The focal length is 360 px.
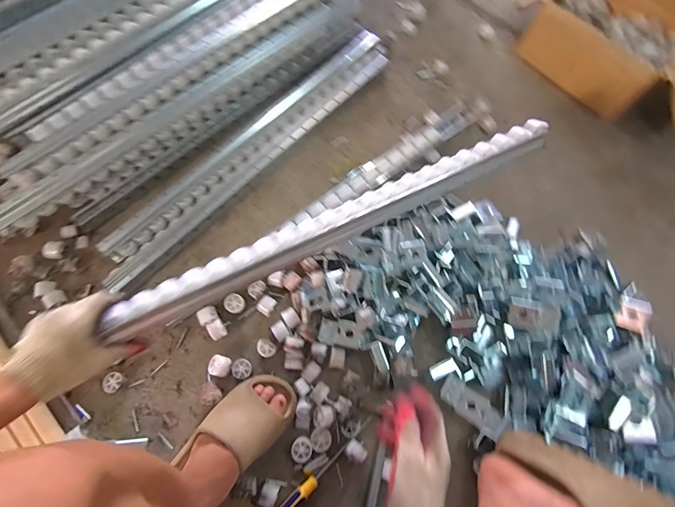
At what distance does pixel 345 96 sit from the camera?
852 millimetres

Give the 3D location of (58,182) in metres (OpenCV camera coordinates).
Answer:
(-0.516, -0.131, 0.659)

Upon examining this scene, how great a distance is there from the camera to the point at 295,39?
0.83 m

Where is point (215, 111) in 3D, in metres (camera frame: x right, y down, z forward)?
(-0.273, -0.319, 0.802)

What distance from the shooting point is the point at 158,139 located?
735 mm

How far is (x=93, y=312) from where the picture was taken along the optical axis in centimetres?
45.6

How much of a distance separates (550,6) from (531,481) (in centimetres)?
103.3

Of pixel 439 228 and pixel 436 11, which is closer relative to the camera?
pixel 439 228

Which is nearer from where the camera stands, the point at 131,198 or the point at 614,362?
the point at 614,362

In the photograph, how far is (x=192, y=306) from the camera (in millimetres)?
513

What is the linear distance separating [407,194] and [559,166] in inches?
20.00

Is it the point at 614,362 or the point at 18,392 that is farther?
the point at 614,362

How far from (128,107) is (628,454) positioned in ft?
3.60

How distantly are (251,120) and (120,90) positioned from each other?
0.852 ft

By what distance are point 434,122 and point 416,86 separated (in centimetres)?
15.9

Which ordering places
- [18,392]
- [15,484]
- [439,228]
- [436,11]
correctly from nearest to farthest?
[15,484] → [18,392] → [439,228] → [436,11]

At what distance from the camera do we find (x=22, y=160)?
631mm

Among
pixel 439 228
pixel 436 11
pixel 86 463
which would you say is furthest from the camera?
pixel 436 11

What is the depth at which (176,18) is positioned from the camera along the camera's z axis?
0.75 metres

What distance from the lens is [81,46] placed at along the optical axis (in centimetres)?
71.0

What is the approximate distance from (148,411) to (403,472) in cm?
48.6

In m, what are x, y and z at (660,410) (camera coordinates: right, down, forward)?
(0.557, 0.270, 0.618)

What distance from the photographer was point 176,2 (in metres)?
0.76
